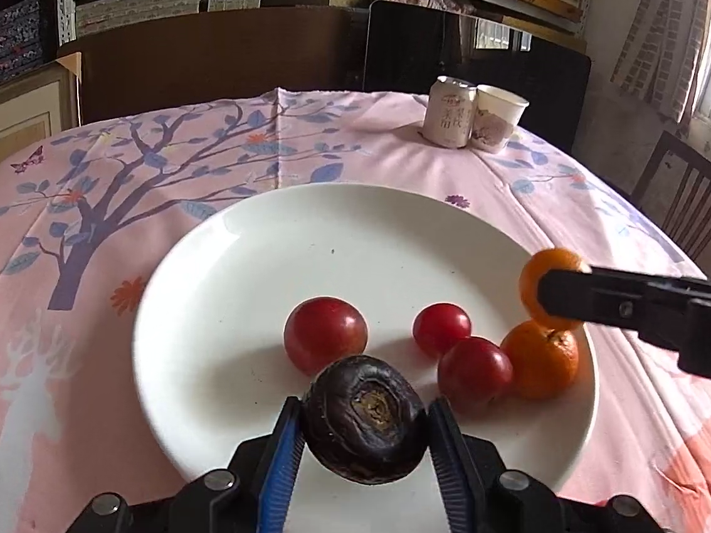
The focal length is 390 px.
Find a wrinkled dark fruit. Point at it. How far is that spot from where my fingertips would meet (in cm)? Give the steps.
Where the fingertips would meet: at (364, 413), depth ≈ 13.1 cm
Wrinkled dark fruit: at (362, 414), depth ≈ 11.0 cm
Forward = object depth - fingertip depth = 11.0 - 13.1 = -2.1 cm
Right of the fingertips ≈ -0.1 cm
Down from the fingertips ≈ -0.5 cm
Straight-line distance = √(forward² + right² + down²) = √((-2.1)² + (-0.1)² + (-0.5)²) = 2.2 cm
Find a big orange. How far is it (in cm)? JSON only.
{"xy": [543, 357], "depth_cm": 18.3}
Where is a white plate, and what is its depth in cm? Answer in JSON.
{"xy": [215, 374], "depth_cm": 18.9}
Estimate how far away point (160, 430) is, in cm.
13.6
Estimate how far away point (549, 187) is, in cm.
42.6
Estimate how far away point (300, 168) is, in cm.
38.1
